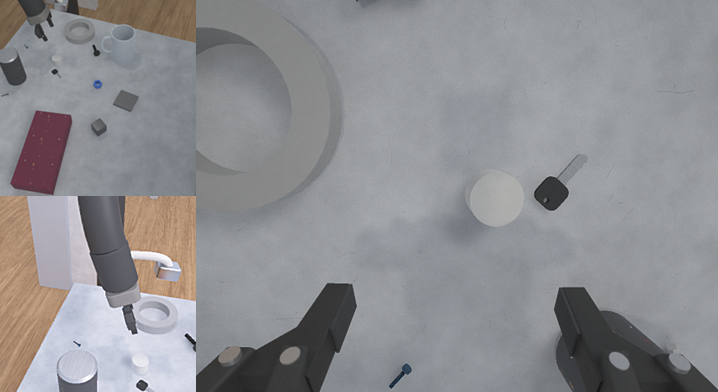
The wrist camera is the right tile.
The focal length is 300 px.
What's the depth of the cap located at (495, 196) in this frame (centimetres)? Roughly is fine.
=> about 18 centimetres
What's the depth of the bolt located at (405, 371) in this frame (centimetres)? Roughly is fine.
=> about 21 centimetres
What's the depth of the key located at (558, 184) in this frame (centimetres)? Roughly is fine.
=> about 21 centimetres
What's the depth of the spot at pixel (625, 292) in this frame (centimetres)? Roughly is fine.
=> about 23 centimetres
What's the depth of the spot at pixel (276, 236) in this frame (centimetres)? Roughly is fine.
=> about 20 centimetres
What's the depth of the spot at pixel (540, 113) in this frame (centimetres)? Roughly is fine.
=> about 20 centimetres
